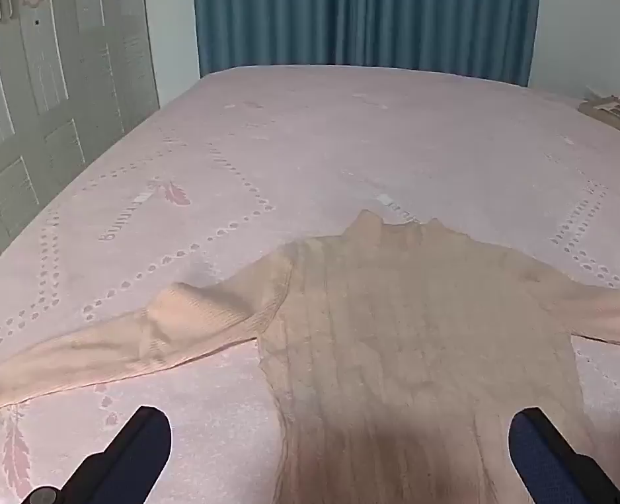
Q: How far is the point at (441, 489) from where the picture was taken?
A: Approximately 296 millimeters.
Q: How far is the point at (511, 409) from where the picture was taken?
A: Approximately 351 millimeters.
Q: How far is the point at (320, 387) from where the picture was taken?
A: Approximately 397 millimeters.
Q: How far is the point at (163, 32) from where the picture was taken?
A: Approximately 2200 millimeters.
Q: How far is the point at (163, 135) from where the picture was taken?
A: Approximately 1022 millimeters.
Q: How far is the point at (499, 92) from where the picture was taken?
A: Approximately 1340 millimeters.
